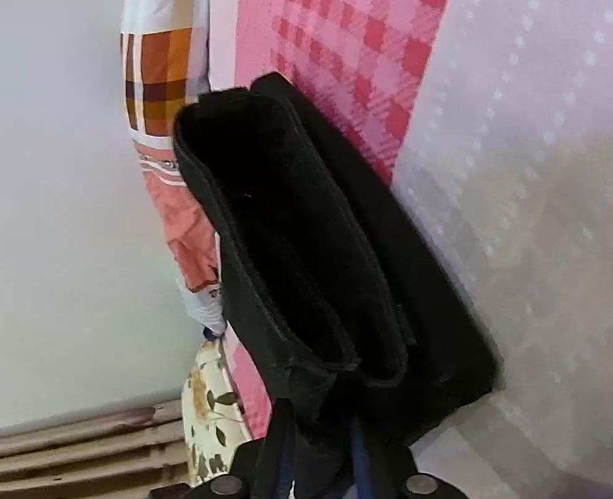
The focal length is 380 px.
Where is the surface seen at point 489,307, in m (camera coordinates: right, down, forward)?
(0.053, 0.016, 0.102)

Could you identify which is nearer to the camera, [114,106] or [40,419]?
[114,106]

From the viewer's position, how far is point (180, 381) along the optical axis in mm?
1314

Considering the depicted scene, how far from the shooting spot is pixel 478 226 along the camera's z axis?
0.102 meters

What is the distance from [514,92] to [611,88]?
0.028 metres

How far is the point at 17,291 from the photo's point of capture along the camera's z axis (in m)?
0.780

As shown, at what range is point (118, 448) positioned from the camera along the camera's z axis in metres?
1.129

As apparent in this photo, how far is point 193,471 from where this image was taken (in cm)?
95.3

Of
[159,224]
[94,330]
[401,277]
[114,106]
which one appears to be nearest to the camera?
[401,277]

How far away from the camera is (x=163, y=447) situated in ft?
3.851

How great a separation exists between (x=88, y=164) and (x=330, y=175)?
71.4 cm

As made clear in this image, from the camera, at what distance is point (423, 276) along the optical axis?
118mm

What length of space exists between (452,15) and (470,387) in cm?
11.0

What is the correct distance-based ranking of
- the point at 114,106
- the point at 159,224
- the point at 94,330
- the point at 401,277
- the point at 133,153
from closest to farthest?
1. the point at 401,277
2. the point at 114,106
3. the point at 133,153
4. the point at 159,224
5. the point at 94,330

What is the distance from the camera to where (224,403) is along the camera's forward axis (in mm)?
864

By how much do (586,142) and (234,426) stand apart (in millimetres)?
914

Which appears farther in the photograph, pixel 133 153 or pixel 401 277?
pixel 133 153

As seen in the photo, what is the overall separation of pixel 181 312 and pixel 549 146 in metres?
1.106

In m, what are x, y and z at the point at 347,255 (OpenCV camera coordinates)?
(0.014, 0.002, 0.127)

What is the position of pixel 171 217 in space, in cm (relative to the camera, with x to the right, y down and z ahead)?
(-25.6, -6.6, 70.3)

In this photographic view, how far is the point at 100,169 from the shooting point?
700mm

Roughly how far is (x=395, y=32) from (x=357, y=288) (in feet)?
0.302

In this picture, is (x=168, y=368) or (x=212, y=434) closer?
(x=212, y=434)
